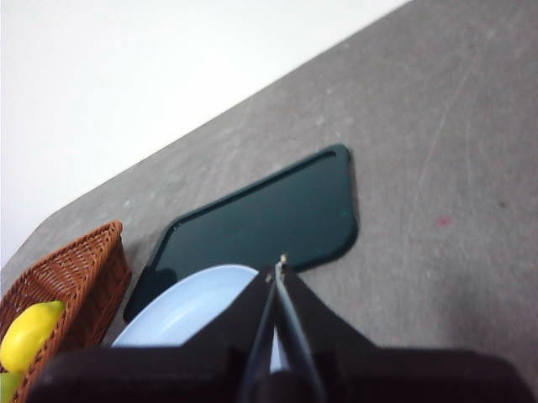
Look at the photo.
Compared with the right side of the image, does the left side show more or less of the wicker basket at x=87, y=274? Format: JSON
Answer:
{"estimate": "more"}
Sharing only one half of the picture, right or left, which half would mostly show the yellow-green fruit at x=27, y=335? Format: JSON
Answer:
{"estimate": "left"}
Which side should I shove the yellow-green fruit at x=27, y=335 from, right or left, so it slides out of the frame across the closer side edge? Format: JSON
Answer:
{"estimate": "right"}
